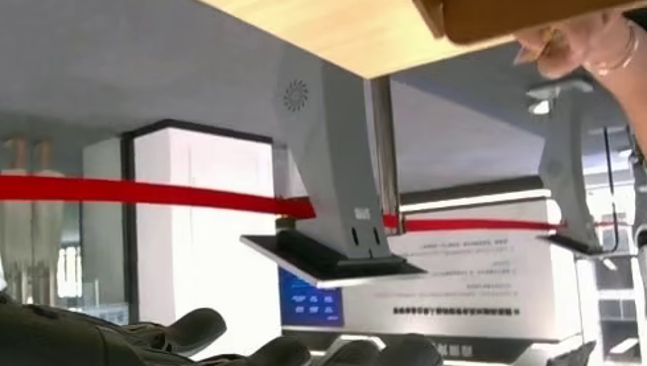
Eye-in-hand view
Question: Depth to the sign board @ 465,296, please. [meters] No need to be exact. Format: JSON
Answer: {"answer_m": 8.2}

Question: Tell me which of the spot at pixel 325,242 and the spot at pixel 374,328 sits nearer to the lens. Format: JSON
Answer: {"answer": "spot at pixel 325,242"}

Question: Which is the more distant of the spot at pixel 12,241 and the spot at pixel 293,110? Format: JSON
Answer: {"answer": "spot at pixel 12,241"}

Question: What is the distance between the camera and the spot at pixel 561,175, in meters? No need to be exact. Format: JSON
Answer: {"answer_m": 3.5}

